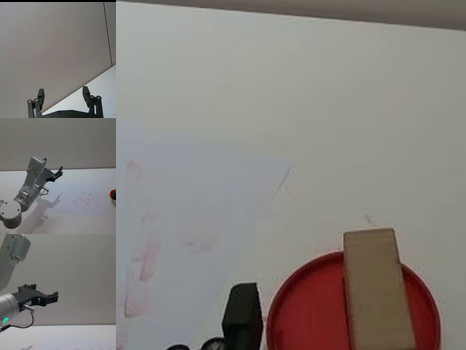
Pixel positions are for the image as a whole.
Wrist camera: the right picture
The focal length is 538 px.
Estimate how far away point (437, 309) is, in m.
0.213
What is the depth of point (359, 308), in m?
0.177
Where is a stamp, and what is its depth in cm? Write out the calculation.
Position in the image: (378, 309)
Opposite edges: (347, 314), (408, 307)
Apparent size = √((408 − 347)² + (314 − 307)²) = 61 px
Real size ≈ 2.0 cm
Distance from the camera = focal length × real size ÷ apparent size = 538 × 2.0 ÷ 61 = 17.6 cm
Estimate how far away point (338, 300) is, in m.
0.216
